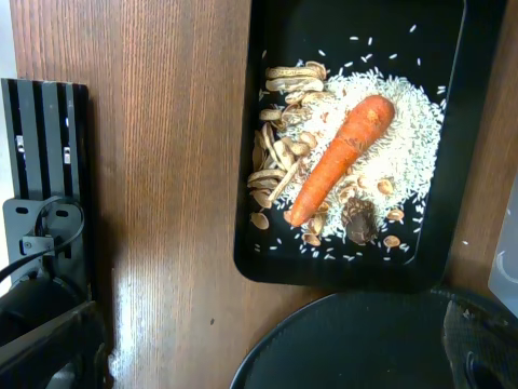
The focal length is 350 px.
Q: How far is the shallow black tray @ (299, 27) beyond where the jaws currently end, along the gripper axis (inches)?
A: The shallow black tray @ (299, 27) is 10 inches ahead.
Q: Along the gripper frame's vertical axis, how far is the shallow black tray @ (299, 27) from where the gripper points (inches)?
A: For the arm to point straight at the shallow black tray @ (299, 27), its up/down shift in the gripper frame is 3 inches up.
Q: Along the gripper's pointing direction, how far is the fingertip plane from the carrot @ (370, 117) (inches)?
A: Roughly 9 inches ahead of the tips.
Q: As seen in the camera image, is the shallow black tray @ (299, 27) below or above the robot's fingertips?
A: In the camera image, the shallow black tray @ (299, 27) is above the robot's fingertips.
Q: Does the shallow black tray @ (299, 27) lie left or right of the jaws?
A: Right, I think.
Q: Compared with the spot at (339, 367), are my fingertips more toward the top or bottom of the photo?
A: The fingertips are closer to the top edge than the spot at (339, 367).
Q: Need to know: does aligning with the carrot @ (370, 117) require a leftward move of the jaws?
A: No
